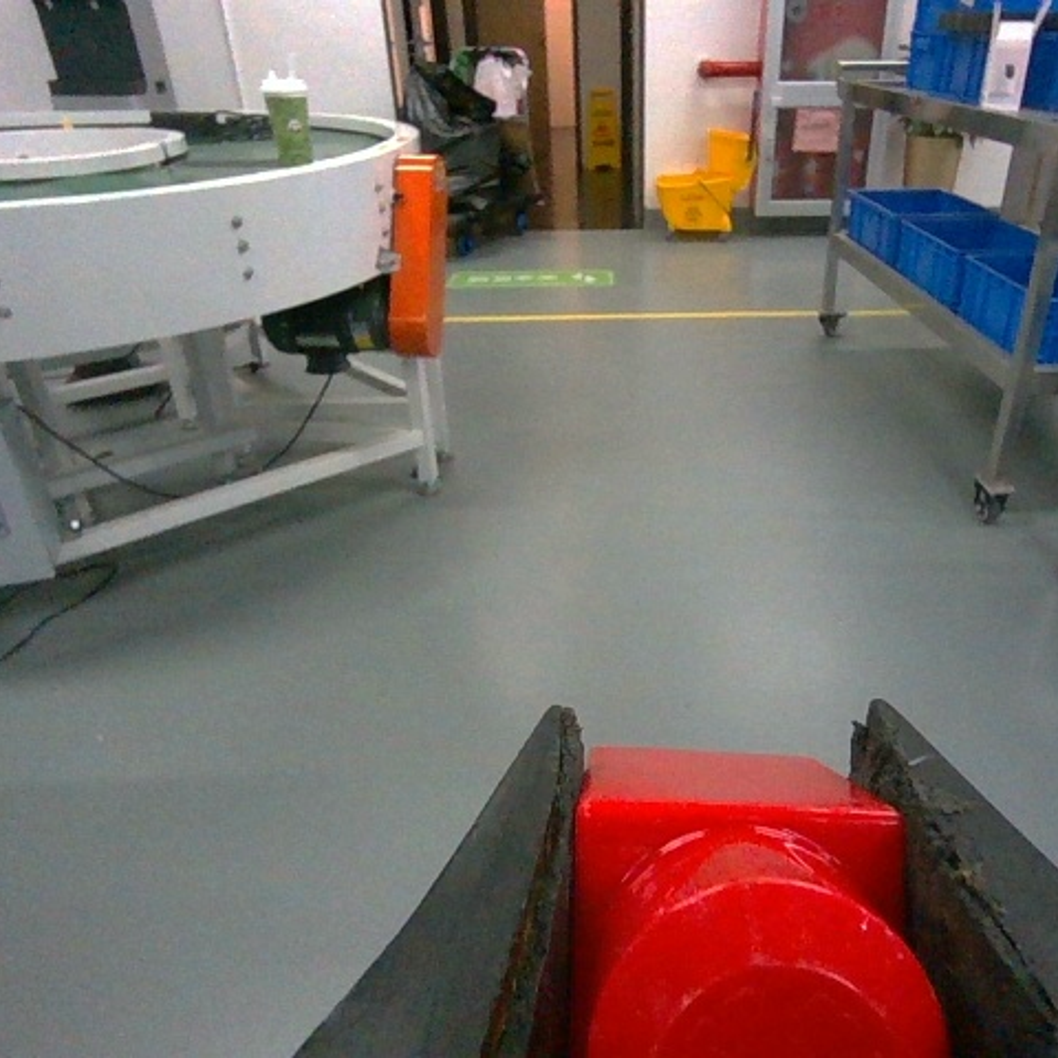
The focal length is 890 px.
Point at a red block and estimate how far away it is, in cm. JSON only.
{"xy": [737, 898], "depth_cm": 6.8}
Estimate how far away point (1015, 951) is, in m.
0.069
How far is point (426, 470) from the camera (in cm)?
232.7
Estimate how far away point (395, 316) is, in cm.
194.7
